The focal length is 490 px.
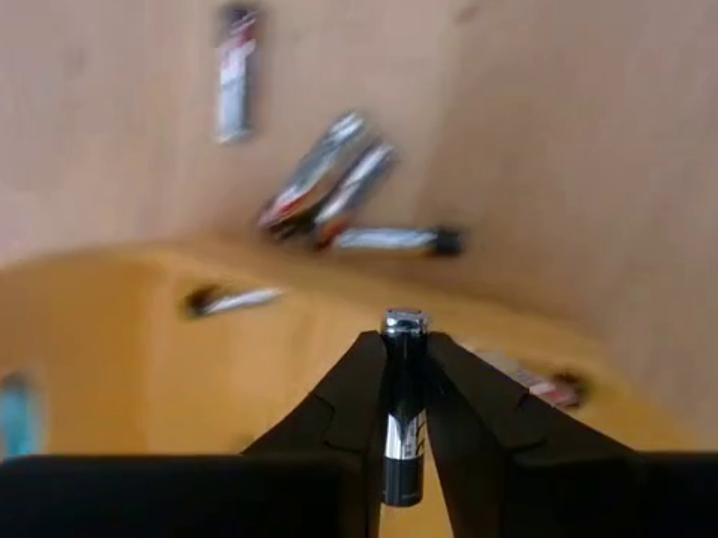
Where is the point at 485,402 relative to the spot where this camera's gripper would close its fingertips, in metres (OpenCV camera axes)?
(0.007, 0.000, -0.037)

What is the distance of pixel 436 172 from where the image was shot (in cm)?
16.9

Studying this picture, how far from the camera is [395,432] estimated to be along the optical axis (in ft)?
0.315

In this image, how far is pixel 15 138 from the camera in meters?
0.197

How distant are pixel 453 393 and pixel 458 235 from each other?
9.9cm

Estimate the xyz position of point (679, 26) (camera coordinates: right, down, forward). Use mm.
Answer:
(96, -72, 142)

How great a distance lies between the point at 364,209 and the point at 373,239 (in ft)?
0.037

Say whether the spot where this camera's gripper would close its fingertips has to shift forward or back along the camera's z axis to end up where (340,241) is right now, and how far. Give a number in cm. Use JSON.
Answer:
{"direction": "forward", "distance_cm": 7.3}

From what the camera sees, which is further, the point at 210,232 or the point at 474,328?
the point at 210,232

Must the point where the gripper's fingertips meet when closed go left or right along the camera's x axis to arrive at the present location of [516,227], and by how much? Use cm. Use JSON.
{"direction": "right", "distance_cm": 4.4}

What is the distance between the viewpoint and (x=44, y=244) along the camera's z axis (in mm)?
210

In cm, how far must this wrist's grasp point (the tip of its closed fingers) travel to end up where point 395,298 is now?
6.3

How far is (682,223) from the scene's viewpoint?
15.9 centimetres

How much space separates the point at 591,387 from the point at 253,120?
15.7 centimetres

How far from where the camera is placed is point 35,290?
5.89 inches

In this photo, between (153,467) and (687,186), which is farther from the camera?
(687,186)

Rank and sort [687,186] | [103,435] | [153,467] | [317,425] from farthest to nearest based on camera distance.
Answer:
1. [103,435]
2. [687,186]
3. [317,425]
4. [153,467]

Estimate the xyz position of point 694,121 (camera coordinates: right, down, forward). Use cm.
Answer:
(10.5, -4.6, 14.9)

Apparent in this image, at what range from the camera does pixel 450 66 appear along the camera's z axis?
0.518ft

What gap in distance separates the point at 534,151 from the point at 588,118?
19 mm

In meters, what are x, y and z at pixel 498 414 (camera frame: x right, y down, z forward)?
(0.020, 0.021, 0.068)

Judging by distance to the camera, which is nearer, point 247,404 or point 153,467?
point 153,467

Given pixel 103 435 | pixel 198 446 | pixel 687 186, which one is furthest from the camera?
pixel 198 446

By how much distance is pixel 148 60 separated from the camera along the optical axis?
17.7 cm

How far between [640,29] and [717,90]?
3.0 centimetres

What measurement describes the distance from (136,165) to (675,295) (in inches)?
8.06

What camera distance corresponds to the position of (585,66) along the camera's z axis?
15.0 centimetres
